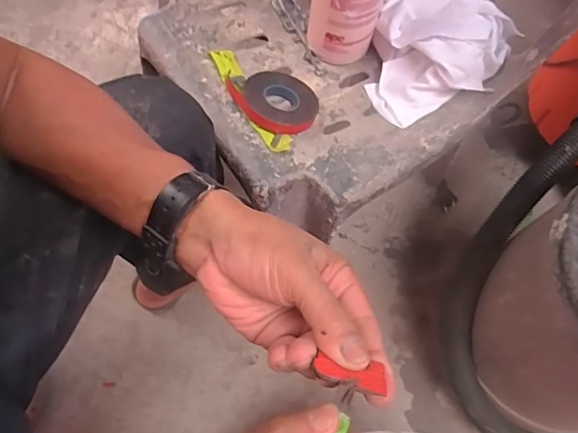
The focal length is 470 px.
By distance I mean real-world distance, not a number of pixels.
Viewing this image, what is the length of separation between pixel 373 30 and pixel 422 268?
1.510 ft

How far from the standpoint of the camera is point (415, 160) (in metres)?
0.496

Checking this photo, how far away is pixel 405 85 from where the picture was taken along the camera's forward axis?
1.770 feet

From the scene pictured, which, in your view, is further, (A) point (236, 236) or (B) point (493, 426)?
(B) point (493, 426)

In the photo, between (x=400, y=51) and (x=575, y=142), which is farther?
(x=575, y=142)

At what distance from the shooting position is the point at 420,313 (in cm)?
82.2

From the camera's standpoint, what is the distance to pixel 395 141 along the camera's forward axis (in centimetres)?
50.9

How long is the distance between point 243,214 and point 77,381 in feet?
1.987

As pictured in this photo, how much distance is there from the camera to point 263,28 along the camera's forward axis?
58.5 centimetres

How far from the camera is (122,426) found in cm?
72.7

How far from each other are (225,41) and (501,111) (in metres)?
0.620

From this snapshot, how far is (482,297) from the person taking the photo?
2.190 feet

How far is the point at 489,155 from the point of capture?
3.175 feet

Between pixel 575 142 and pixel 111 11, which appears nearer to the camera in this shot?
pixel 575 142

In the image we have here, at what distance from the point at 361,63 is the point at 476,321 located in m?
0.397

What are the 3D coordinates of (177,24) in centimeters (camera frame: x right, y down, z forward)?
(-12.7, -21.9, 54.5)

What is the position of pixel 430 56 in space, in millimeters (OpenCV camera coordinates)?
(153, -173, 515)

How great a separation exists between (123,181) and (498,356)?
560 mm

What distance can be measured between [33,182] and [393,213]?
661mm

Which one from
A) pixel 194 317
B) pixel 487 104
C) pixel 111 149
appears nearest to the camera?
pixel 111 149

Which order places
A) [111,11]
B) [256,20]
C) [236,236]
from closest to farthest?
[236,236]
[256,20]
[111,11]

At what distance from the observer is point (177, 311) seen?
817 millimetres

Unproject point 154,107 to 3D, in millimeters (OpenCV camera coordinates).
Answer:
(-114, -93, 406)
